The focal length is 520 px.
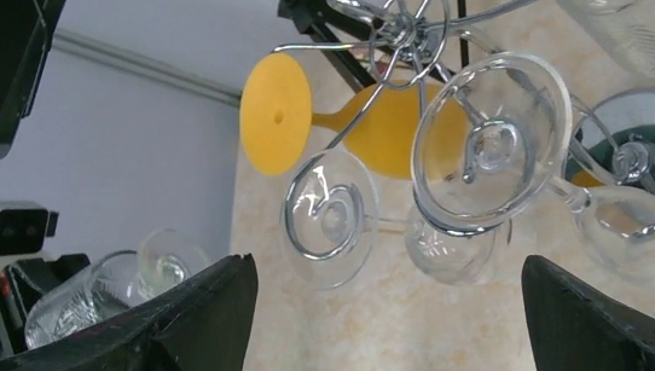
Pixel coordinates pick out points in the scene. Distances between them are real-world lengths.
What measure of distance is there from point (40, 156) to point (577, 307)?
986 mm

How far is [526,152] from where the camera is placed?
7.15 inches

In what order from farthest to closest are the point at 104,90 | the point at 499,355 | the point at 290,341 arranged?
the point at 104,90 → the point at 290,341 → the point at 499,355

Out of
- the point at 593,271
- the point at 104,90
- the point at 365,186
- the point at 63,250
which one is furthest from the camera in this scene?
the point at 104,90

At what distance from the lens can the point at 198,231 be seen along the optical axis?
3.534 ft

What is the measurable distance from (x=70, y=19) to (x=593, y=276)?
35.81 inches

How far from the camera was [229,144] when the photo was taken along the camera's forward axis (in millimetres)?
1157

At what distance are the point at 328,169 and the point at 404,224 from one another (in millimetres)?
434

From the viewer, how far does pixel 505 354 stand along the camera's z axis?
533 millimetres

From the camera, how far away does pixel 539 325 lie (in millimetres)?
125

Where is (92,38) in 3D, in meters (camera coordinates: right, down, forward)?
(-0.414, -0.263, 0.996)

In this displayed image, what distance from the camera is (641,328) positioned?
0.084m

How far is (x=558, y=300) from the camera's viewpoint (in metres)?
0.110

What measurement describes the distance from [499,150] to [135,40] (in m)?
0.936

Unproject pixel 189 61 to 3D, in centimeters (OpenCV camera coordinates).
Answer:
(-26.2, -23.9, 105.4)

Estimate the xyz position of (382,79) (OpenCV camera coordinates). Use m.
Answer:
(0.030, -0.057, 0.281)

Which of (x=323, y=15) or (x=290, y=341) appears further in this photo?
(x=290, y=341)

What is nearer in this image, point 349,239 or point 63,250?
point 349,239

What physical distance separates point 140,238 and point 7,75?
2.119 feet

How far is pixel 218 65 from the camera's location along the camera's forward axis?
1066 mm

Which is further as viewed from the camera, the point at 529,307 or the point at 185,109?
the point at 185,109

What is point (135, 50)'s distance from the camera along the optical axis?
1.029 m
